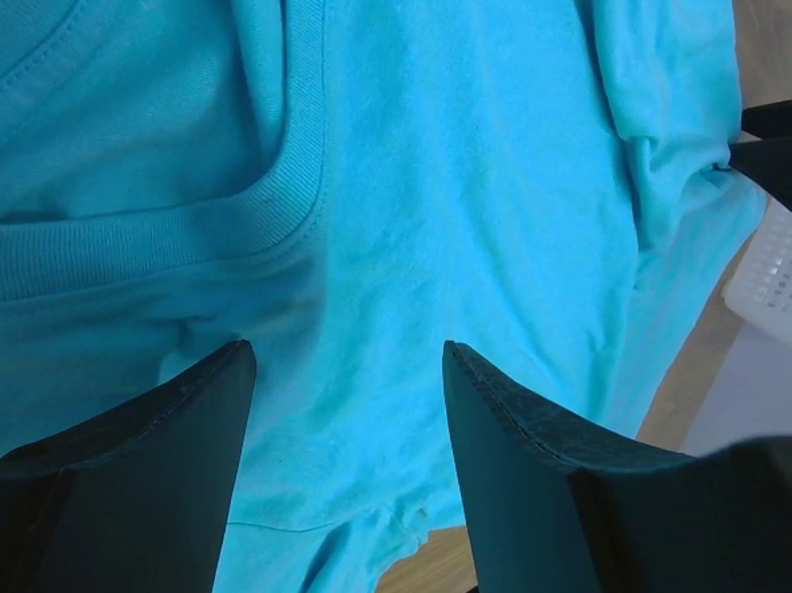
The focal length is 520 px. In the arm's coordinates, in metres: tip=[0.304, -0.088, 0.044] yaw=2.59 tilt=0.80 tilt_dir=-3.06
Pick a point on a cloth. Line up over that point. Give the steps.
Cloth: at (342, 167)
Where the gripper would land: (314, 329)
Gap right in the image ≈ 0.021 m
Gap up in the image ≈ 0.044 m
Image right, in the arm's axes = (cos(yaw), sin(yaw)) = (cos(2.59), sin(2.59)) = (-0.852, 0.524)
Image up, in the arm's axes = (-sin(yaw), cos(yaw)) = (-0.524, -0.852)
Move = gap right × image right + gap up × image up = 0.021 × (-0.852, 0.524) + 0.044 × (-0.524, -0.852) = (-0.041, -0.026) m
Target = tip + move = (0.304, -0.088) + (-0.041, -0.026) = (0.263, -0.114) m
Distance to move = √((-0.041)² + (-0.026)²) = 0.049 m
Lined up before the move (within 0.02 m)? 0.049 ≥ 0.02, so no
